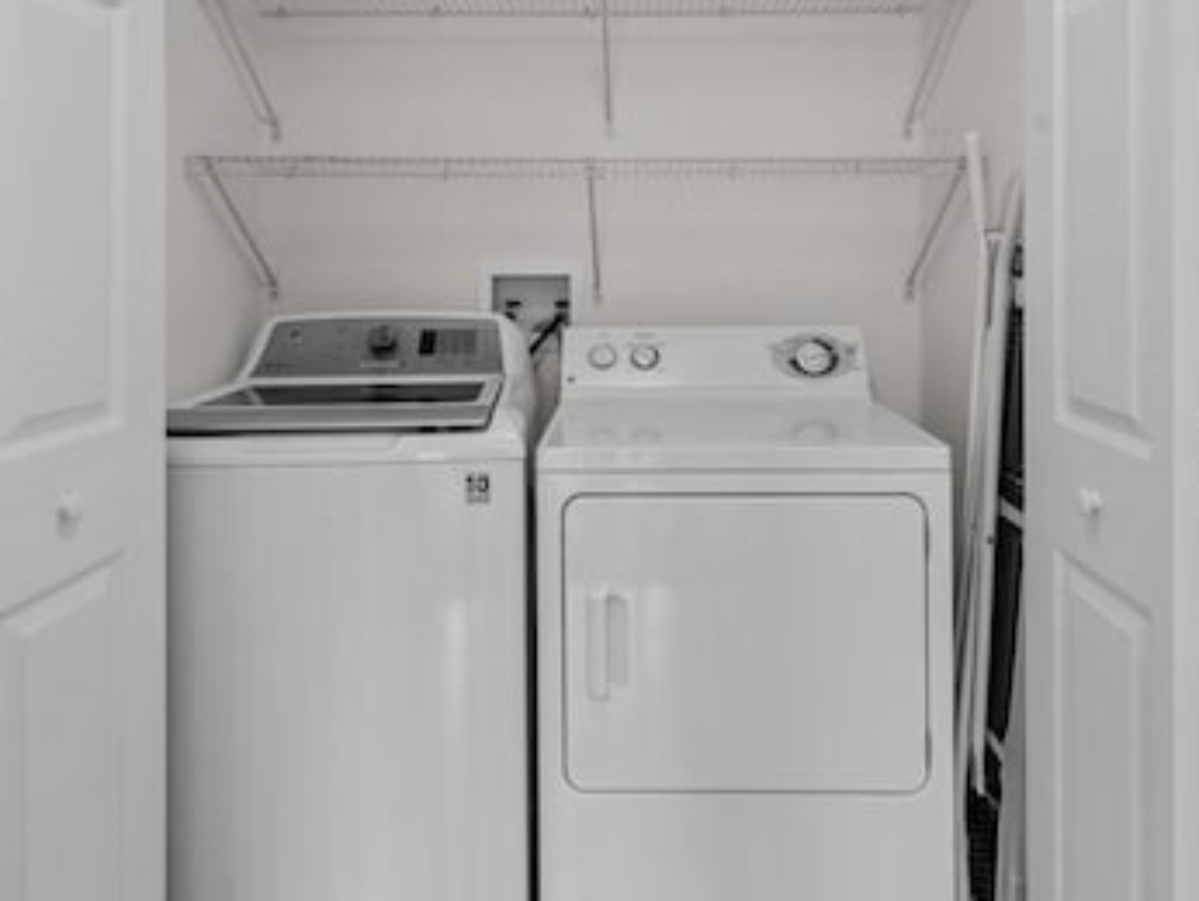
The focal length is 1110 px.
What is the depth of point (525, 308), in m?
2.768
